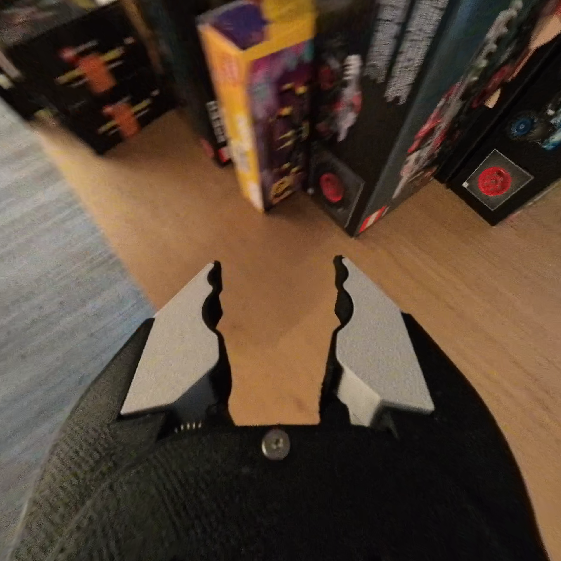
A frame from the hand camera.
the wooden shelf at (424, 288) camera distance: 245 mm
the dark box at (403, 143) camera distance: 160 mm
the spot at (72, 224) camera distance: 1098 mm
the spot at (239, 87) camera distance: 162 mm
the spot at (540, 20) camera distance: 149 mm
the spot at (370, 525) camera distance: 40 mm
